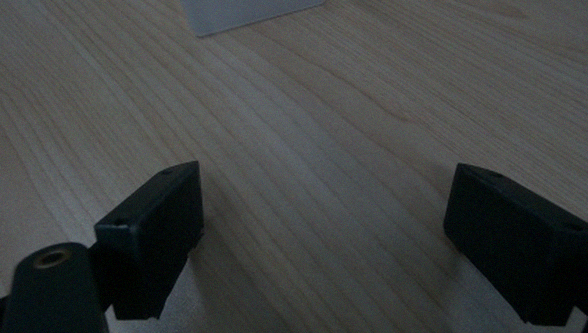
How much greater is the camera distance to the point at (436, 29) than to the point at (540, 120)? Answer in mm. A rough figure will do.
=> 25
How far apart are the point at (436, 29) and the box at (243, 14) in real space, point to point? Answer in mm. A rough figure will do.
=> 95
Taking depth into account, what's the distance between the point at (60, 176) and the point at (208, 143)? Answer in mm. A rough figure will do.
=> 55
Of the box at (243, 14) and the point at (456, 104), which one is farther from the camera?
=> box at (243, 14)
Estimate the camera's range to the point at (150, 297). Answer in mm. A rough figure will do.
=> 63
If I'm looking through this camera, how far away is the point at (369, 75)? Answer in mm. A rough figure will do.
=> 132
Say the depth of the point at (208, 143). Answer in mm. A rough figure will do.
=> 116
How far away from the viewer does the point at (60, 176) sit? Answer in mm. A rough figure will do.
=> 110
